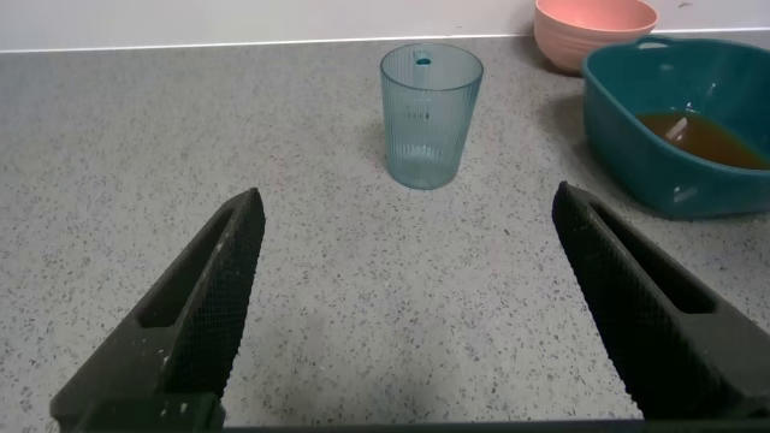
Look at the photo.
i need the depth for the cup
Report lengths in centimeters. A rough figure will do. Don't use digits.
Thirty-one centimetres.

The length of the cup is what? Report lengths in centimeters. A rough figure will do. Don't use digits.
Thirteen centimetres.

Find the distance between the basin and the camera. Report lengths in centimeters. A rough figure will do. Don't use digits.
Thirty-two centimetres.

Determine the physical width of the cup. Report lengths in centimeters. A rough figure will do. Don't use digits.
Seven centimetres.

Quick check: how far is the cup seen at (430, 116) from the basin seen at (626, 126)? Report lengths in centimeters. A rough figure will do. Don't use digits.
Sixteen centimetres.

